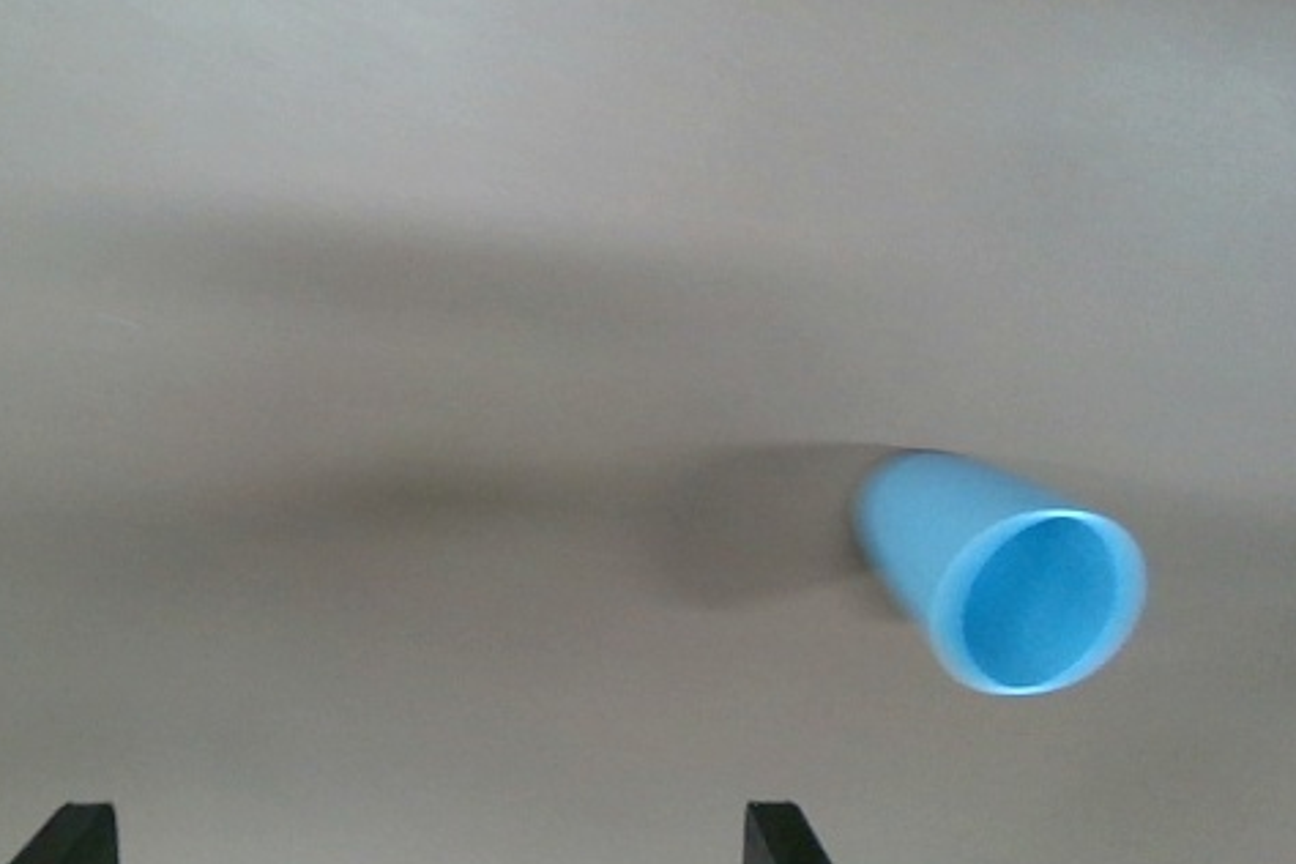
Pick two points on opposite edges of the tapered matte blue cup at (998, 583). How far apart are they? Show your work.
Actual size ≈ 12.2 cm
Edge pixels: (853, 514), (1122, 642)
Size in the image = sqrt((1122 - 853)^2 + (642 - 514)^2) = 298 px
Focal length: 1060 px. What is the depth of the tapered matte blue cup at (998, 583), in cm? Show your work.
Distance from the camera = focal length * actual size / size in the image = 1060 * 12.2 / 298 = 43.4 cm
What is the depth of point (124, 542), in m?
0.472
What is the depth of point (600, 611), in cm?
50.9
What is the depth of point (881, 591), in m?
0.524
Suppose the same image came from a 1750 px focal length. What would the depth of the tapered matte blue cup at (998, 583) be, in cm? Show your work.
Distance from the camera = focal length * actual size / size in the image = 1750 * 12.2 / 298 = 71.6 cm
